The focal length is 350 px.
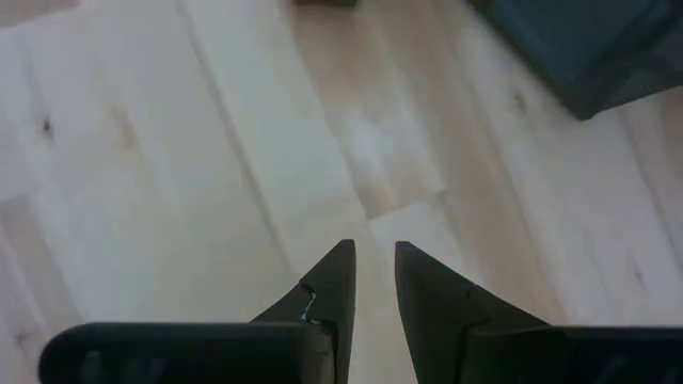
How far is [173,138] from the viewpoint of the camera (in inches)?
6.39

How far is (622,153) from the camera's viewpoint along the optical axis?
7.54 inches

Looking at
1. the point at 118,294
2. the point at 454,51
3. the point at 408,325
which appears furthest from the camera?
the point at 454,51

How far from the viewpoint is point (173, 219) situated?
16.1 centimetres

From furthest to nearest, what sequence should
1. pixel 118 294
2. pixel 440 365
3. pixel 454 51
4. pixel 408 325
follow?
1. pixel 454 51
2. pixel 118 294
3. pixel 408 325
4. pixel 440 365

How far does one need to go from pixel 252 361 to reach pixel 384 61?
0.168 metres

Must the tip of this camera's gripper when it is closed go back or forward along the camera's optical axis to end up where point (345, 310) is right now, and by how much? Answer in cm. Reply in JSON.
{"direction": "back", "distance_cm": 3.9}

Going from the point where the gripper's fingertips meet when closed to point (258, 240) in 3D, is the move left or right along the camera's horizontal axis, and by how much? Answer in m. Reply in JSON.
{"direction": "left", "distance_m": 0.050}

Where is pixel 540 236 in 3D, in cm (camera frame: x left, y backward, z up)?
(-10.5, -18.3, -2.3)

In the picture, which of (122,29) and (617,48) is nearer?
(122,29)

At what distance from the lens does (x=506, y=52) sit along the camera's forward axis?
0.186 m

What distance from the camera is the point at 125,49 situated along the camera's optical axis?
0.161m

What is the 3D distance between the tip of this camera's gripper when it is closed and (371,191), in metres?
0.067

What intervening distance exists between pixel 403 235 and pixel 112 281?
13.8 cm

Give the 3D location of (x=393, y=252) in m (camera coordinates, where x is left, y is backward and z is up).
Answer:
(-0.025, -0.173, -0.029)

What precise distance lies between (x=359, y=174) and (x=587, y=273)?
0.445 feet

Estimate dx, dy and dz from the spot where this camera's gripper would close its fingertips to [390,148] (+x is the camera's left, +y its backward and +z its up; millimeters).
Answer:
(-14, -66, 41)

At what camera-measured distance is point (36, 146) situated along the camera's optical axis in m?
0.155

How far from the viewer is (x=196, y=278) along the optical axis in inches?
6.33

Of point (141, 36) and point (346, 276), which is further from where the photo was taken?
point (141, 36)

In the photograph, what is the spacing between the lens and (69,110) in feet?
0.516

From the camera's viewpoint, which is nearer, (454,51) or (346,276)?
(346,276)

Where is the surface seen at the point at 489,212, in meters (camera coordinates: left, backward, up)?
(-0.077, -0.180, -0.010)

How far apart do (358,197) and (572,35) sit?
150mm

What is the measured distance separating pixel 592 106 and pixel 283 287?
190 mm

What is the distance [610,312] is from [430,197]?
11.9cm

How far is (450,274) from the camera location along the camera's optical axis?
8.0 cm
